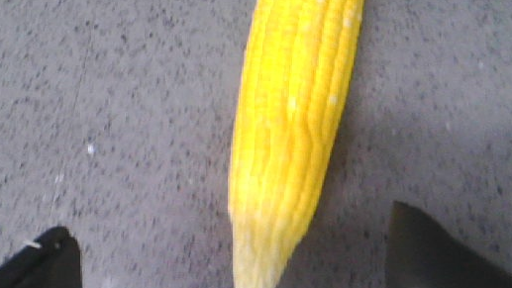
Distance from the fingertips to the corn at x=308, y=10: 134 mm.
